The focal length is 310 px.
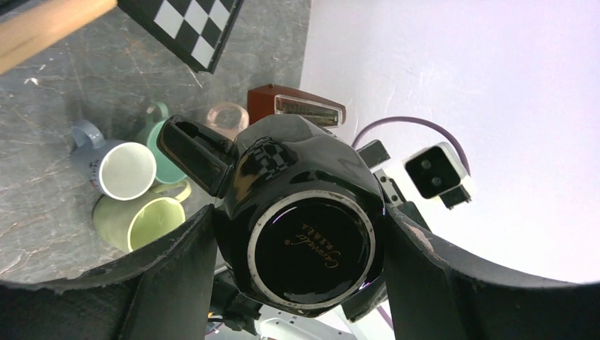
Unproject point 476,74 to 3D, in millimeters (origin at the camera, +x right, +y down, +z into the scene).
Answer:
(390, -220, 690)

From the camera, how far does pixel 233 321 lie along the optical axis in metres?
0.584

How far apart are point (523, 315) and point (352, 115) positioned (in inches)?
31.26

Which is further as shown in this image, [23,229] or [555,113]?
[555,113]

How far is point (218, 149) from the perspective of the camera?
152mm

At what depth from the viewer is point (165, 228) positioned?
44.8 centimetres

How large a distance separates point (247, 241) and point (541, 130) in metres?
0.755

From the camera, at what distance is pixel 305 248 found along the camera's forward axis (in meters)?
0.115

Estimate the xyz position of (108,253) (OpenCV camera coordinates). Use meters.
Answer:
(-0.288, 0.122, 0.445)

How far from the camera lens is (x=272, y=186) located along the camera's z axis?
0.361ft

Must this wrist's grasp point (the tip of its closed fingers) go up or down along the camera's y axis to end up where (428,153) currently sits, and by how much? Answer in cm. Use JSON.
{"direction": "up", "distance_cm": 3.5}

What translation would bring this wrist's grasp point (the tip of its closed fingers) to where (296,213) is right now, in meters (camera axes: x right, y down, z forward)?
(-0.001, -0.003, -0.040)

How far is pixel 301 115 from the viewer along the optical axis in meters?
0.632

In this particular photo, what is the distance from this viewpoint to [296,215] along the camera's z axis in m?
0.110

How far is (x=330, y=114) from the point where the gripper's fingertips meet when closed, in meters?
0.482

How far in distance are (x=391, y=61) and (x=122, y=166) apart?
65.2 cm

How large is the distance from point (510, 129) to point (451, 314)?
0.745 meters

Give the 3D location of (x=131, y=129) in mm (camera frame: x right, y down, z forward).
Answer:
(-250, -60, 439)

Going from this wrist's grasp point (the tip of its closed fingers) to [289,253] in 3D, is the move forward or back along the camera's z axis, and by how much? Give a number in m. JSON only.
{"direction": "back", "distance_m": 0.034}

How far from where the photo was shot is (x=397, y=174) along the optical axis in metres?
0.297

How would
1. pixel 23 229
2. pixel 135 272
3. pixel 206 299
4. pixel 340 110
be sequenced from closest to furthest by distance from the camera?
pixel 135 272
pixel 206 299
pixel 23 229
pixel 340 110

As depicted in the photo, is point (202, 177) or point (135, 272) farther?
point (202, 177)

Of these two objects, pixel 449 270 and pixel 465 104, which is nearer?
pixel 449 270

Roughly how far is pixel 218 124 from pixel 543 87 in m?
0.669

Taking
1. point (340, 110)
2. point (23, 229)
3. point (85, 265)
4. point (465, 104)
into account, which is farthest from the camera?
point (465, 104)

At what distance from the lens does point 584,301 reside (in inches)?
1.50

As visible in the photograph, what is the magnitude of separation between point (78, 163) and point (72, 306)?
391mm
